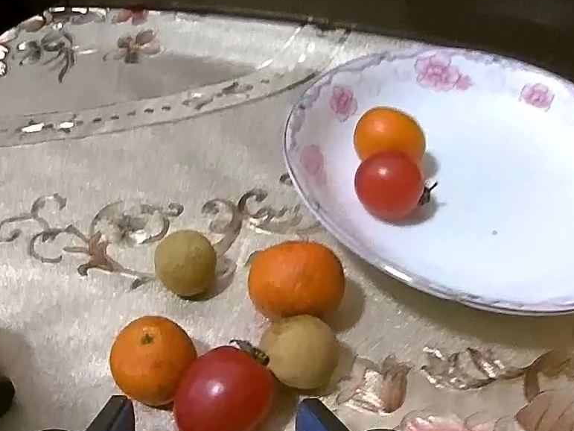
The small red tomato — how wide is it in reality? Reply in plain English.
The physical width of the small red tomato comes out to 2.9 centimeters.
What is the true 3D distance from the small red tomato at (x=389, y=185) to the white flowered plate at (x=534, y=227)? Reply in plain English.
The direct distance between the small red tomato and the white flowered plate works out to 7.1 centimeters.
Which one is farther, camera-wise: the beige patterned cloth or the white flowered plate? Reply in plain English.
Between the beige patterned cloth and the white flowered plate, the object deeper in the scene is the beige patterned cloth.
